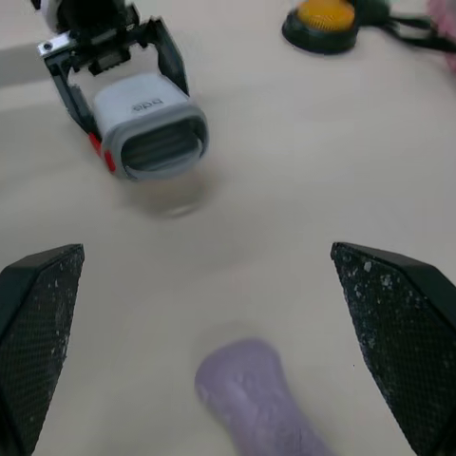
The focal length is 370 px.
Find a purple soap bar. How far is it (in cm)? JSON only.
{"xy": [240, 380], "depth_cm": 17.1}
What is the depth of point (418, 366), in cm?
6.8
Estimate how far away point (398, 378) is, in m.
0.075
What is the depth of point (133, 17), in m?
0.277
